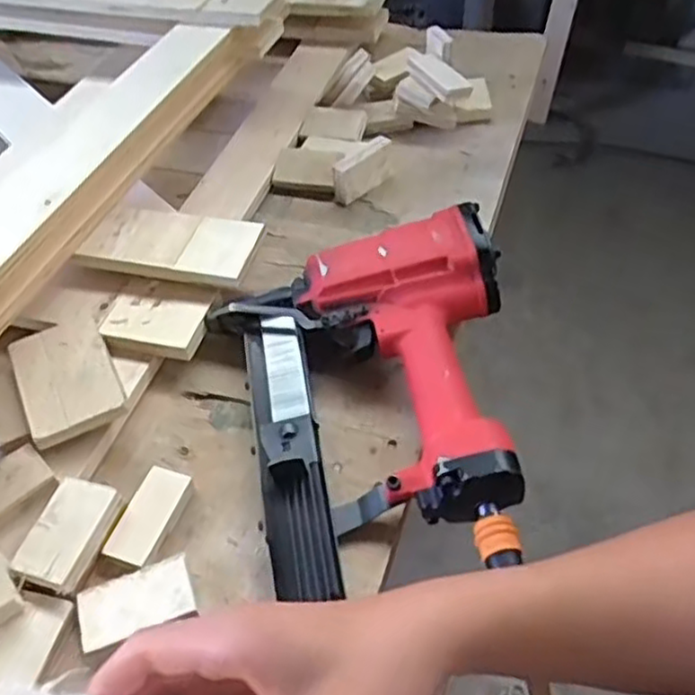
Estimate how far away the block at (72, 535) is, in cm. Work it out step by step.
Opposite edges: (102, 484), (37, 585)
Real span ≈ 8.1 cm
Span in the image = sqrt((102 - 37)^2 + (585 - 484)^2) = 120 px
Focal length ≈ 710 px
Distance from the camera = focal length * real span / span in the image = 710 * 8.1 / 120 = 47.9 cm
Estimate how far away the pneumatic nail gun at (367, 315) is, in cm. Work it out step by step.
Opposite edges: (404, 224), (490, 569)
Real span ≈ 26.1 cm
Span in the image = sqrt((490 - 404)^2 + (569 - 224)^2) = 356 px
Distance from the camera = focal length * real span / span in the image = 710 * 26.1 / 356 = 52.1 cm
